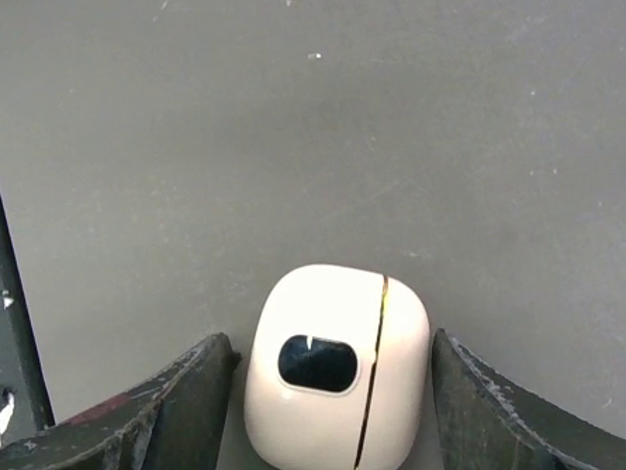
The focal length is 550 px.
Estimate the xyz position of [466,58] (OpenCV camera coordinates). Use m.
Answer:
(0.051, -0.058, 0.184)

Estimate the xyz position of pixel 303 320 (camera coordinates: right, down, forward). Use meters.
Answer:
(-0.002, 0.020, 0.132)

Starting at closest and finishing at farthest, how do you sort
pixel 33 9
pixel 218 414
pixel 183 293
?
pixel 218 414 < pixel 183 293 < pixel 33 9

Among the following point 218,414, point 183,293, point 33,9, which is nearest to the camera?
point 218,414

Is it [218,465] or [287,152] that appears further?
[287,152]

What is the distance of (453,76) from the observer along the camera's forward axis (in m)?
0.182

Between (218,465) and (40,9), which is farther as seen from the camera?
(40,9)

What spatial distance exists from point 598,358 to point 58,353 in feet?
0.505

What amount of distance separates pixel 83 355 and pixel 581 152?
0.163 m

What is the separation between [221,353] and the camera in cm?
13.5

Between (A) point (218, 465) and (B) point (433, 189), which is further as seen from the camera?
(B) point (433, 189)

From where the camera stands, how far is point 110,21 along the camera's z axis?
18.1 cm

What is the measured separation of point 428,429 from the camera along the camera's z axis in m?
0.149

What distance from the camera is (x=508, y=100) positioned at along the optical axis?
0.180 meters

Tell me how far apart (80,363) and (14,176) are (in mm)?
58

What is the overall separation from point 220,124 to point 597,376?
0.446 feet

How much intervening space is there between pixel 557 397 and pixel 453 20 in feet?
0.416

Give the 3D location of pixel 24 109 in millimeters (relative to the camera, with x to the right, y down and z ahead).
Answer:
(-85, -37, 171)

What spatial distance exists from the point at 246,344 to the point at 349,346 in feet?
0.121

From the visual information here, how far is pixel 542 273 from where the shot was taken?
164 millimetres

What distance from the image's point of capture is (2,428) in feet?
0.468

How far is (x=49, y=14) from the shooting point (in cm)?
18.0

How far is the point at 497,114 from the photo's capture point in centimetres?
17.9
